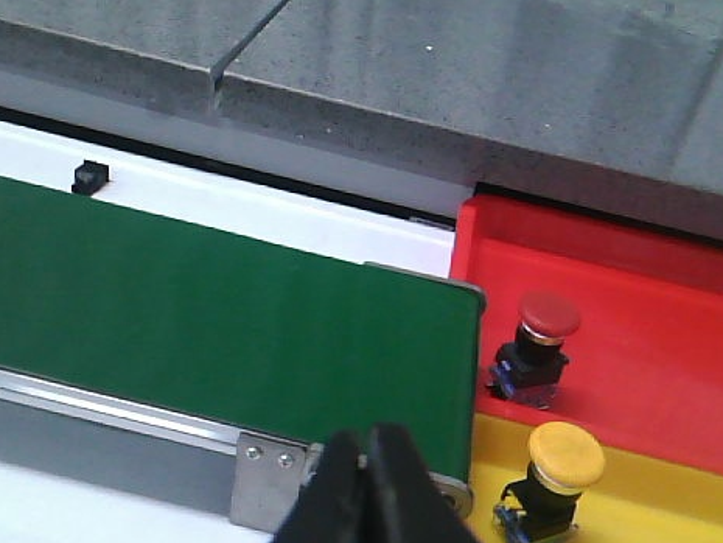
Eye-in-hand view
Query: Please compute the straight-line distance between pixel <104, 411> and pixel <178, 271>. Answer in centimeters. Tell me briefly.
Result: Pixel <104, 411> and pixel <178, 271> are 10.2cm apart.
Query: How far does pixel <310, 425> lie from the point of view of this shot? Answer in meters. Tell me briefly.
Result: Measured from the camera, pixel <310, 425> is 0.369m away.
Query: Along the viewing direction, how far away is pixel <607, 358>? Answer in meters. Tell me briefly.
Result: The distance between the lens and pixel <607, 358> is 0.551m.
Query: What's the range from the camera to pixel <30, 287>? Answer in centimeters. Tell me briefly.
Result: Pixel <30, 287> sits 41.3cm from the camera.
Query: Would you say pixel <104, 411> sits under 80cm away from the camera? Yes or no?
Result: Yes
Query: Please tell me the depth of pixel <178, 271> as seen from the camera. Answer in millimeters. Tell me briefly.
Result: From the lens, pixel <178, 271> is about 443mm away.
